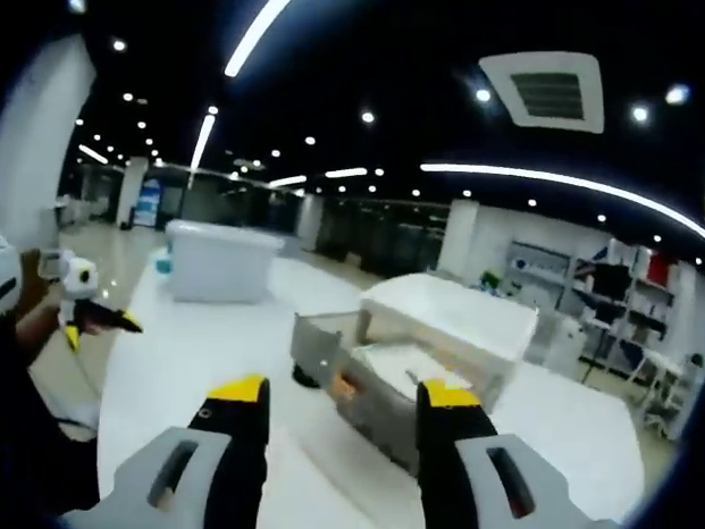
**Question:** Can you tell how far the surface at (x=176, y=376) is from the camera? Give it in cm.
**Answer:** 31.9

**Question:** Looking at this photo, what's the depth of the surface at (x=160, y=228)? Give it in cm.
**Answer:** 528.3

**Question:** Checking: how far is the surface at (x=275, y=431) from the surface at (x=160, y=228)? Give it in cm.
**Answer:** 748.9

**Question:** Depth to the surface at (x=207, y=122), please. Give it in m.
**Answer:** 3.088

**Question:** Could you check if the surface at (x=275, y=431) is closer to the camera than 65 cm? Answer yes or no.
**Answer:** yes

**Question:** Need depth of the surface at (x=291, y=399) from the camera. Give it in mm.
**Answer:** 377

